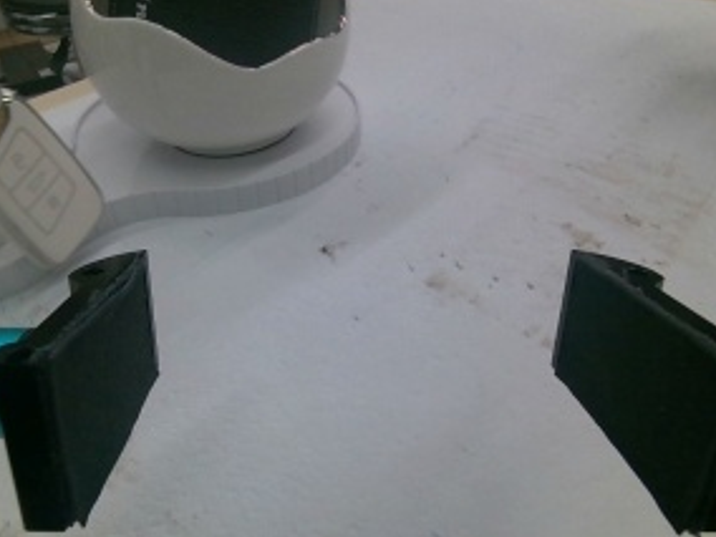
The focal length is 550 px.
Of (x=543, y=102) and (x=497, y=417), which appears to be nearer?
(x=497, y=417)

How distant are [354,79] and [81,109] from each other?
0.192 metres

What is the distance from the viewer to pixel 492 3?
55.1 cm

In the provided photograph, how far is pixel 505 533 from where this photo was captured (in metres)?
0.160

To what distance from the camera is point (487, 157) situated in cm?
31.9

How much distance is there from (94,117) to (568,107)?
0.303m

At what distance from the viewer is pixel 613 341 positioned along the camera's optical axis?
3.72 inches

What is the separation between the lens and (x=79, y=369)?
7.2 centimetres

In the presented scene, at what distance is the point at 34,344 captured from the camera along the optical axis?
0.068 metres

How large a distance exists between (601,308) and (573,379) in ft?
0.057

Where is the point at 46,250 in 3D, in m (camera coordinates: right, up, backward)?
(-0.129, 0.007, -0.216)

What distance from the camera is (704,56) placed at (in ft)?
1.442

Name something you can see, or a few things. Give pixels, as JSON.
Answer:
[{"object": "small car key", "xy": [28, 195]}]

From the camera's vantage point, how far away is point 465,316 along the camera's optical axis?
0.224 meters

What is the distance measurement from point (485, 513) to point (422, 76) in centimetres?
32.4

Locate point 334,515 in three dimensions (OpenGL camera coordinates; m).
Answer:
(-0.007, -0.074, -0.161)

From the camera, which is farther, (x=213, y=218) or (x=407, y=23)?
(x=407, y=23)

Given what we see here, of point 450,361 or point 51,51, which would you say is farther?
point 51,51
